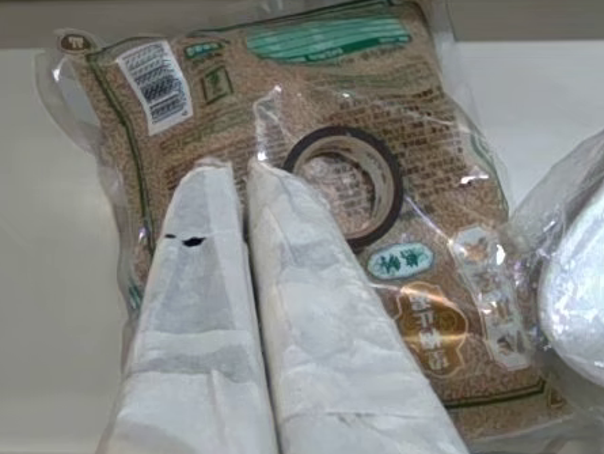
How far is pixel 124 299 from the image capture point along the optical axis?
48.5cm

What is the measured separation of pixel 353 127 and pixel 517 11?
0.507 ft

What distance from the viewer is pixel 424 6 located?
0.54 meters

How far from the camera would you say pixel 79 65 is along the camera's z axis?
1.596 feet

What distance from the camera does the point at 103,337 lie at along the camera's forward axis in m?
0.48

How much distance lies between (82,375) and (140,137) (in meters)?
0.14

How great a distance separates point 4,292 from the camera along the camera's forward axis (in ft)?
1.57

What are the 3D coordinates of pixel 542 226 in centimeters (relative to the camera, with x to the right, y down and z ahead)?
(13.1, 0.0, 52.9)

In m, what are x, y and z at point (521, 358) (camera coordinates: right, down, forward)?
(0.107, 0.066, 0.470)

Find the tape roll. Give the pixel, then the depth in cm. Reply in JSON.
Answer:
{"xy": [346, 182], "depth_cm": 46.3}

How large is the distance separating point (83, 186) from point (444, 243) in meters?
0.20

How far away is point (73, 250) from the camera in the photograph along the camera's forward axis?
491mm

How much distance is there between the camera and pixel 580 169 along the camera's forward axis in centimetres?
53.9

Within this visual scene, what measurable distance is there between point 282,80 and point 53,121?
0.461 ft

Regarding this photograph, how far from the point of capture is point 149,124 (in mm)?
488
